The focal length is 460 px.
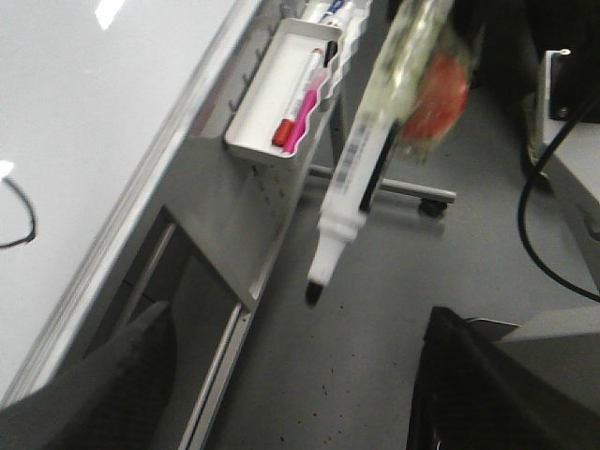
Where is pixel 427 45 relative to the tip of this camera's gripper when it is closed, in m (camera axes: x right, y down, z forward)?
(0.037, -0.080, 0.019)

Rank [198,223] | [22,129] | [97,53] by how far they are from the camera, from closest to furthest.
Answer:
[22,129] < [97,53] < [198,223]

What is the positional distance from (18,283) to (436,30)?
262 millimetres

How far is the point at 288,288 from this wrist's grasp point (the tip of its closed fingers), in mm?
1049

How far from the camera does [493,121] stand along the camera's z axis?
4.317 ft

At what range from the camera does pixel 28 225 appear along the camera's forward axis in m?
0.278

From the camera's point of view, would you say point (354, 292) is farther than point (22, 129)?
Yes

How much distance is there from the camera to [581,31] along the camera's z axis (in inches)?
15.03

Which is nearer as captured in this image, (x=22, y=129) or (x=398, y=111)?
(x=398, y=111)

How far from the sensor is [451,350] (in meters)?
0.095

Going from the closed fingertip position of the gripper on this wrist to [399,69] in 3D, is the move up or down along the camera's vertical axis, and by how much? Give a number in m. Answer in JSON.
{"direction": "up", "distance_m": 0.073}

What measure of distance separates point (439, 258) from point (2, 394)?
101.8 centimetres

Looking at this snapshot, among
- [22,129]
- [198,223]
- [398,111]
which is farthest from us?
[198,223]

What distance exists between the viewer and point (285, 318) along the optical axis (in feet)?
3.660

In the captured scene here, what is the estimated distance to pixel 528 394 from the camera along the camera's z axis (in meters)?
0.076

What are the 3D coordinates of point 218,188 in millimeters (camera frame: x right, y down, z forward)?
(-92, -19, 518)

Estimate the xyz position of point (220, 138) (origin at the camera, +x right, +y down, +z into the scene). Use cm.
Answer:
(-8.7, -7.4, 50.2)

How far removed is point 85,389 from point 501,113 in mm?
1419

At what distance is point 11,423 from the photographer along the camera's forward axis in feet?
0.211

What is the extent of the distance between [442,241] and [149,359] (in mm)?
1137

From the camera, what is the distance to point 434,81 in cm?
14.5

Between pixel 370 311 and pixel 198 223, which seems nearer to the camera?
pixel 198 223

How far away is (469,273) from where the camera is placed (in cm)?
111.7

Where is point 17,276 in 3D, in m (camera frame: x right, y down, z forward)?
(-0.164, 0.041, 0.271)

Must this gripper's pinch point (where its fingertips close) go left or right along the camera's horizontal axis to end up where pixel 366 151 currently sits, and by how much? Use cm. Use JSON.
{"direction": "right", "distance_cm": 2.0}

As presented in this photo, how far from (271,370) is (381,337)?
263mm

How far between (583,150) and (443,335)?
0.390 metres
